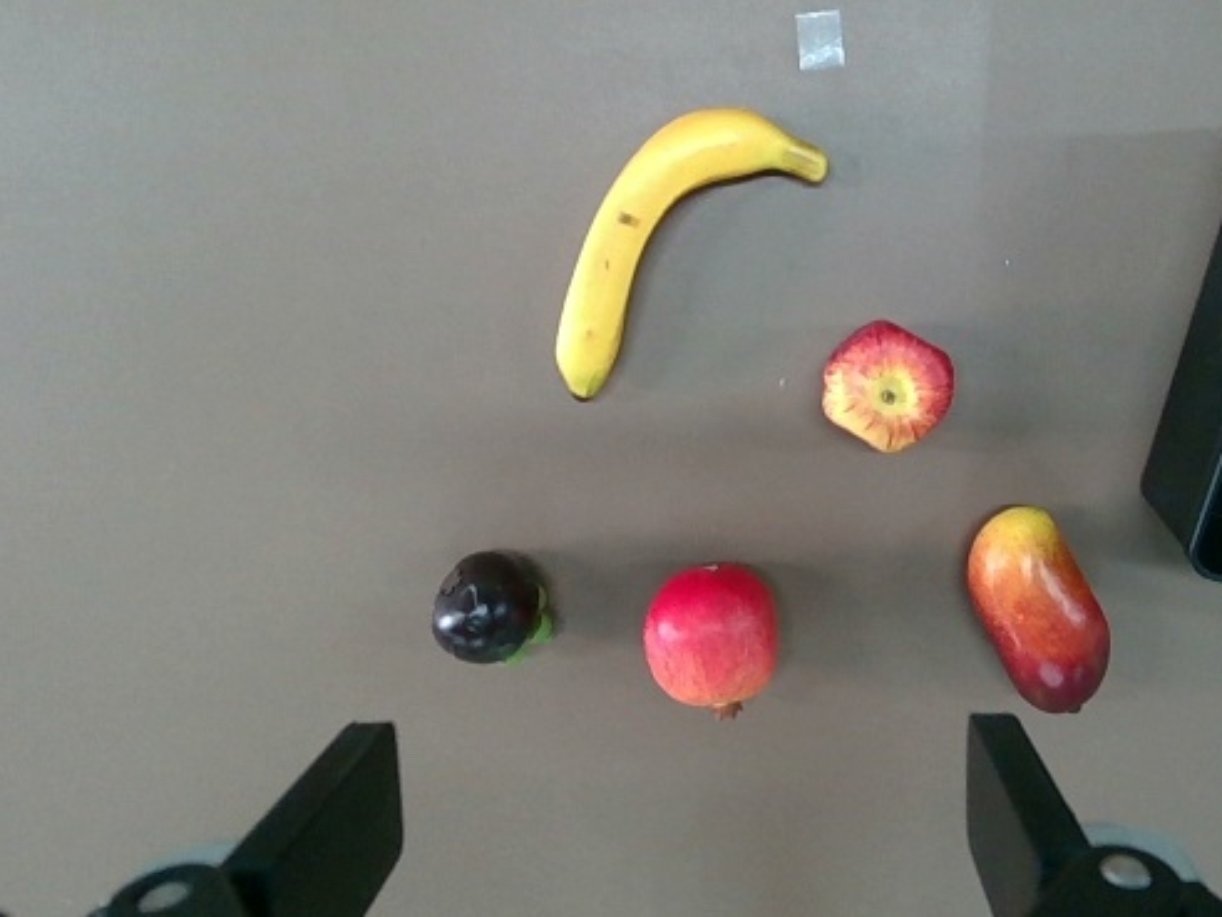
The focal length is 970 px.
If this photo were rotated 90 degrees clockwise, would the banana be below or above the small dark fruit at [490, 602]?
Below.
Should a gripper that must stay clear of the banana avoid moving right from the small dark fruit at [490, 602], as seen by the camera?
Yes.
